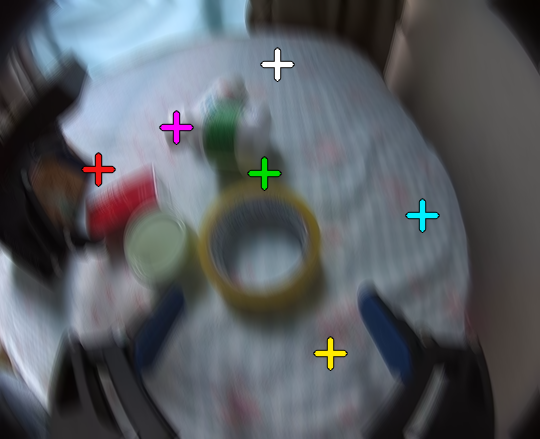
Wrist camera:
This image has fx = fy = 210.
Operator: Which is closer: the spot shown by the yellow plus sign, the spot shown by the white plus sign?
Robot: The spot shown by the yellow plus sign
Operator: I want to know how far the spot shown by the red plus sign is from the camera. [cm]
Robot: 23.3 centimetres
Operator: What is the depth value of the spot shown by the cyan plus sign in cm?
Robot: 19.2 centimetres
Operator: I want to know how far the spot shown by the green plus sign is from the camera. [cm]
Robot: 21.5 centimetres
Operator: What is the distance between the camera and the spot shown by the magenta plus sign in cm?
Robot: 22.8 centimetres
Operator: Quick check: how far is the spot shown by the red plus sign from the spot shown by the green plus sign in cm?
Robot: 27.1 centimetres
